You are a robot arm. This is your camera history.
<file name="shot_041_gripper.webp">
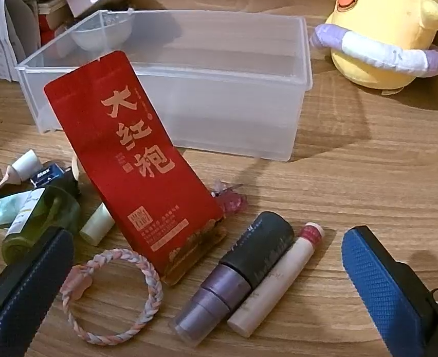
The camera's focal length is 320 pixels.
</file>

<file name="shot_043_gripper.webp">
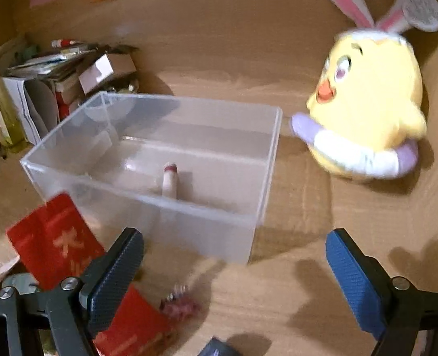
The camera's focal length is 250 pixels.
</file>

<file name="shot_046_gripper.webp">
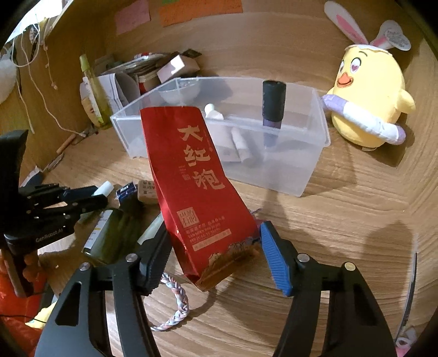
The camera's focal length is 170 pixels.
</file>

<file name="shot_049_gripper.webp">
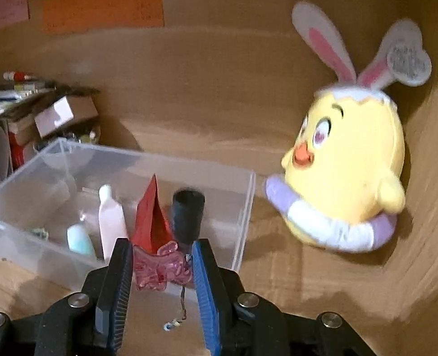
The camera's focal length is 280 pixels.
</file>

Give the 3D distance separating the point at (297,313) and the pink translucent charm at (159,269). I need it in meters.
0.181 m

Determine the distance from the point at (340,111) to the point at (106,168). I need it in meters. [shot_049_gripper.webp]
0.278 m

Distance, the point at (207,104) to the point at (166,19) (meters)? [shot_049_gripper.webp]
0.133 m

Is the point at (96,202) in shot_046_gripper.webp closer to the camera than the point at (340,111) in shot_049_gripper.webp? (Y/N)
Y

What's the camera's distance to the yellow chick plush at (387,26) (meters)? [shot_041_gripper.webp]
0.252 m

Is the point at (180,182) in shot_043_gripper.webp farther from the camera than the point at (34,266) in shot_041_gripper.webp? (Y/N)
Y

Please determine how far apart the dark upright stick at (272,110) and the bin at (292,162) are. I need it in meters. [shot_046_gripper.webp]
0.069 m

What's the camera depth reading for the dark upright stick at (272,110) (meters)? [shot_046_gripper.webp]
0.166 m

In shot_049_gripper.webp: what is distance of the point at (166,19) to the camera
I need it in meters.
0.324 m

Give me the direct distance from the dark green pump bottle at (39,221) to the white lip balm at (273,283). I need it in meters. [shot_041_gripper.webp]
0.140 m

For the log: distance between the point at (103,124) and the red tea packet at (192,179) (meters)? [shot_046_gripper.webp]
0.406 m

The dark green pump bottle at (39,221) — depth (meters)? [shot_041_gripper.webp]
0.165 m

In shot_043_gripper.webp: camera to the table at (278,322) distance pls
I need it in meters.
0.173 m

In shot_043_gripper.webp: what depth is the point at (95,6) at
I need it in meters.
0.324 m

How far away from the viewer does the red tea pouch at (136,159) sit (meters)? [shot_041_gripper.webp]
0.176 m

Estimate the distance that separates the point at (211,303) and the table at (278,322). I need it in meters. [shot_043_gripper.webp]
0.057 m

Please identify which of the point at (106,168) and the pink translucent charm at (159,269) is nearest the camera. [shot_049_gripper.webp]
The pink translucent charm at (159,269)

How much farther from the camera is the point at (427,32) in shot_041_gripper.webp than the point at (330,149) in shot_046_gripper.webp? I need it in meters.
0.033 m

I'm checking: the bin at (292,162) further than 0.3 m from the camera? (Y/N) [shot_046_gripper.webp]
N

